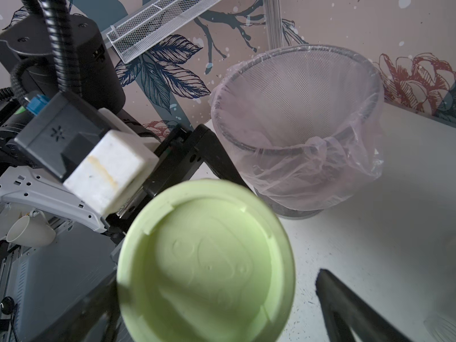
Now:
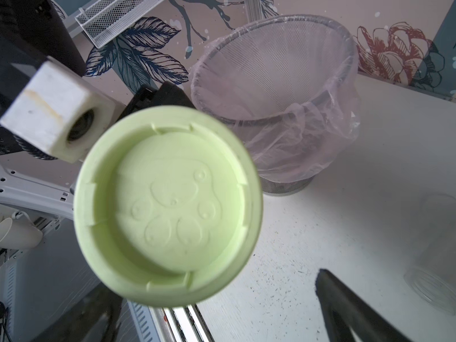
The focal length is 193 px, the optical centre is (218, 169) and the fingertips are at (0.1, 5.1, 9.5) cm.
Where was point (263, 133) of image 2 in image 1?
[282, 163]
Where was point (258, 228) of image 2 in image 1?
[291, 298]
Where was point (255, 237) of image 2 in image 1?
[288, 307]
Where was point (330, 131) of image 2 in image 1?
[351, 166]
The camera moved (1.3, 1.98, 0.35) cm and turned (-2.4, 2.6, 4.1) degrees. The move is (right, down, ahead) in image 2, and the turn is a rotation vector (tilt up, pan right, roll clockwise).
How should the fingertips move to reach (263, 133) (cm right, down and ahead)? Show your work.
In image 1: (282, 163)
Lens distortion: small, but non-square pixels can throw off triangulation
Estimated depth ≈ 24.5 cm
Right of the camera ≈ 5.6 cm
Down from the camera ≈ -4.2 cm
Offset = (right, down, depth) - fingertips = (5.6, -4.2, 24.5) - (0.1, 5.1, 9.5) = (5.5, -9.3, 15.0) cm
Between the fingers? no
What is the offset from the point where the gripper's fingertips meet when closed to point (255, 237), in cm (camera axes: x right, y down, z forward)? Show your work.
In image 1: (288, 307)
Lens distortion: small, but non-square pixels can throw off triangulation
Estimated depth ≈ 7.8 cm
Right of the camera ≈ 1.5 cm
Down from the camera ≈ 2.6 cm
Offset = (right, down, depth) - fingertips = (1.5, 2.6, 7.8) - (0.1, 5.1, 9.5) = (1.4, -2.5, -1.7) cm
Between the fingers? no
